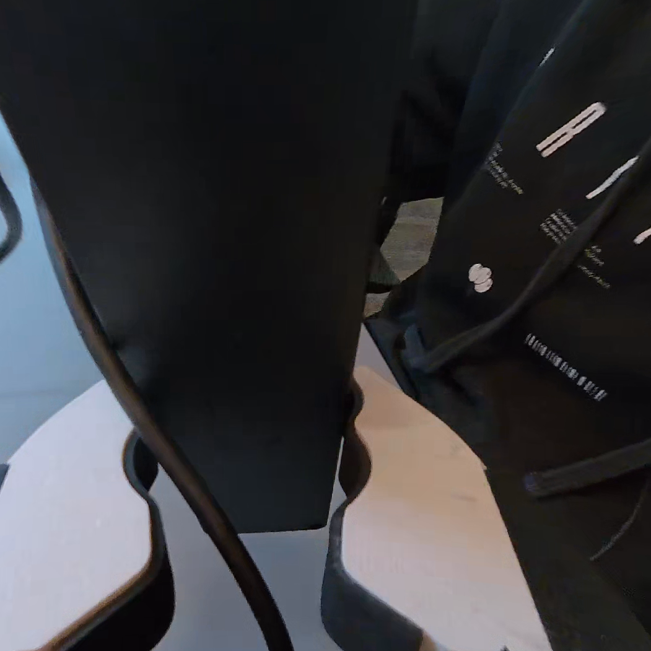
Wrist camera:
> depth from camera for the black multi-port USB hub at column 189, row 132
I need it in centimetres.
The depth is 6.2 cm.
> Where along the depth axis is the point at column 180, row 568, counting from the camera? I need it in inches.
About 7.4 in from the camera.
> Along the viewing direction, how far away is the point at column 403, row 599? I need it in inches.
I'd estimate 2.6 in.
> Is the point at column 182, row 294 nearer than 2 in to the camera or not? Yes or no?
no
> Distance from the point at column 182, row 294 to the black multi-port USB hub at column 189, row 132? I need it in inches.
About 1.0 in, straight-line.
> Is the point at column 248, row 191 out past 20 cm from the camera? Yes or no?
no
